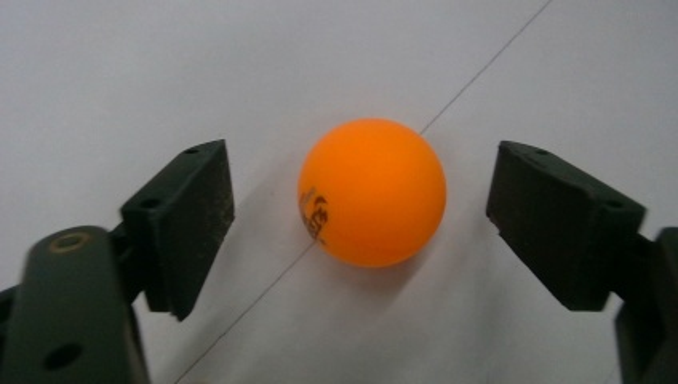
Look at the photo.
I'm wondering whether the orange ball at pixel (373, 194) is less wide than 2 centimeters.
no
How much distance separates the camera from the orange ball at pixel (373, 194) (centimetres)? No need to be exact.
8 centimeters
